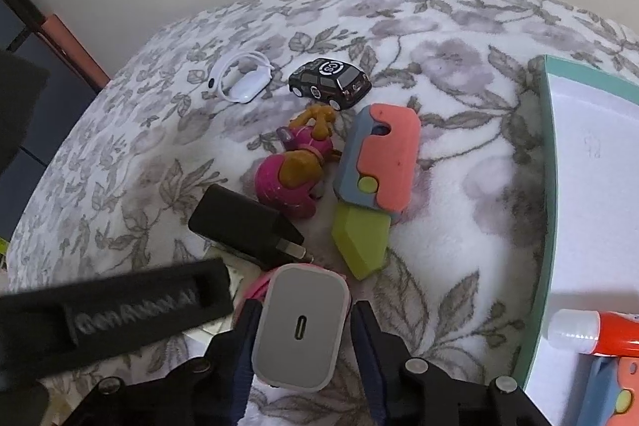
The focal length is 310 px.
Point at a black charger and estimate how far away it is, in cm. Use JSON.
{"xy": [244, 227], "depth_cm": 14.9}
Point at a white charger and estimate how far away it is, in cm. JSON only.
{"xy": [298, 327], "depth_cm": 10.0}
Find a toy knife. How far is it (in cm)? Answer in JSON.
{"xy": [373, 186], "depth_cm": 15.3}
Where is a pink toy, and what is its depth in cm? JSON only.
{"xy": [292, 171], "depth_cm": 15.7}
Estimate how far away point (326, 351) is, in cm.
9.5
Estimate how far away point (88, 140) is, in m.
0.424
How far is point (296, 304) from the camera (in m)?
0.102
